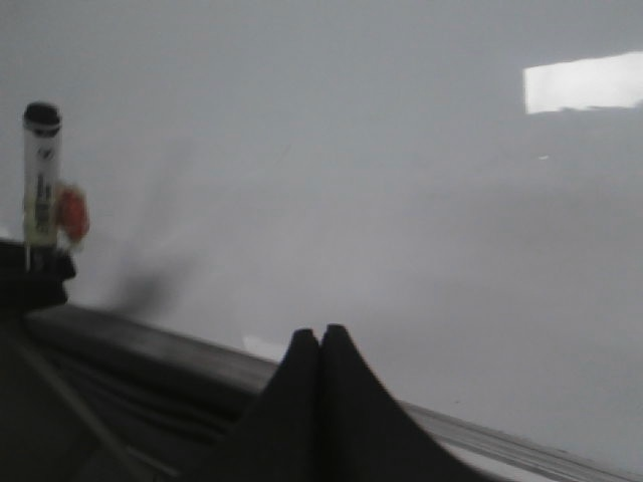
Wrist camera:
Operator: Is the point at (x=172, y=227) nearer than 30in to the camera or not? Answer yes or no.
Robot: yes
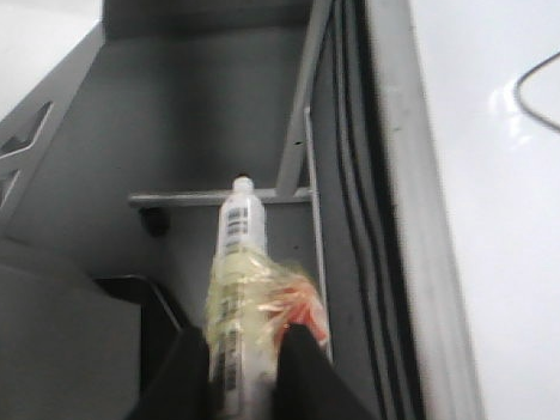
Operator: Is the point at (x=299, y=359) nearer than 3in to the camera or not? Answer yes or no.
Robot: no
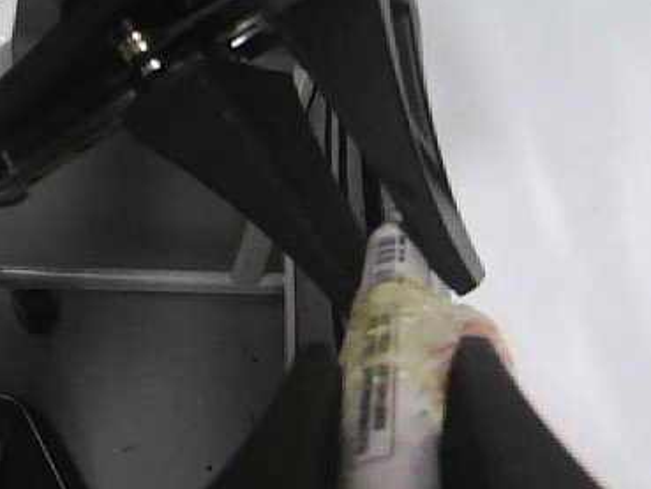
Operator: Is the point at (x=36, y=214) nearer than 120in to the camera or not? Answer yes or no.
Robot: yes
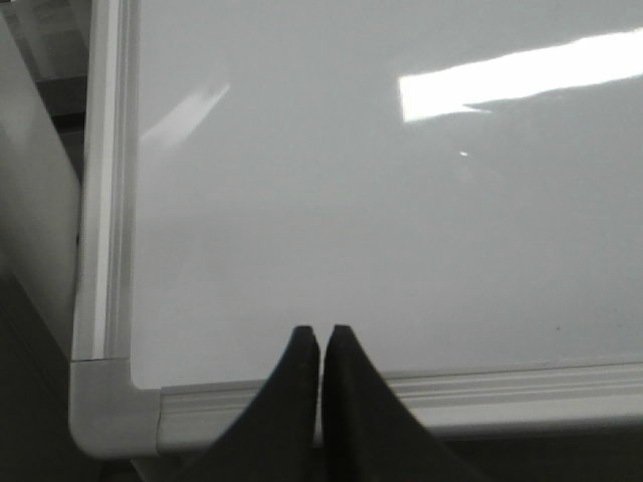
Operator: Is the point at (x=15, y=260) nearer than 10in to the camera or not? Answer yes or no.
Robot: yes
